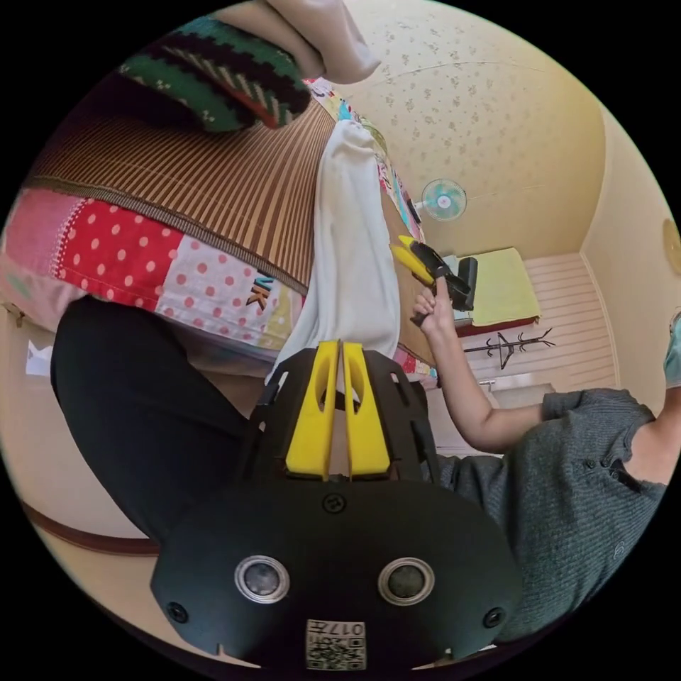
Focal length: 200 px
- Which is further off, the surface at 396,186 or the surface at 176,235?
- The surface at 396,186.
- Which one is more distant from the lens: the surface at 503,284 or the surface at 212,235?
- The surface at 503,284.
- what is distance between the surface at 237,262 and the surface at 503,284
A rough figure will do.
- Around 278 cm.
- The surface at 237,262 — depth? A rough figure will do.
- Around 18 cm.
